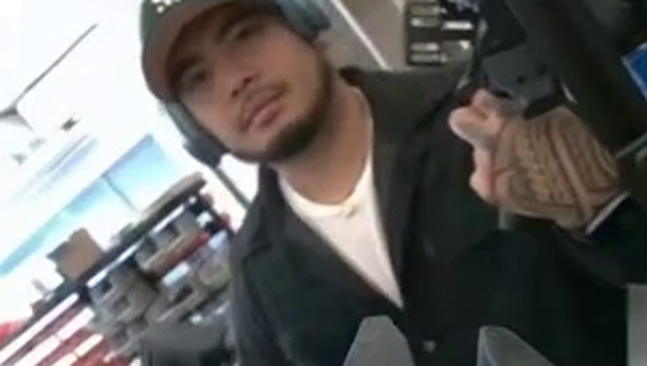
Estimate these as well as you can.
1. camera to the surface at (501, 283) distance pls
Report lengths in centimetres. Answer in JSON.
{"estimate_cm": 61.6}
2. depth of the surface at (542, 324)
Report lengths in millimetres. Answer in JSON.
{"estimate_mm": 608}
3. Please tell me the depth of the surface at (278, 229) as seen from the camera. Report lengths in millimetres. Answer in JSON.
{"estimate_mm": 712}
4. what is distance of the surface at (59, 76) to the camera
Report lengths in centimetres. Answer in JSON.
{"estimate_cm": 439.7}
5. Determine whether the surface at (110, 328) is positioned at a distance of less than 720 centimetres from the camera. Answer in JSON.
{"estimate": true}
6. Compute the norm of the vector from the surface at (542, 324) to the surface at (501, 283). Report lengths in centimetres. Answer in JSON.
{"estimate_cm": 5.3}
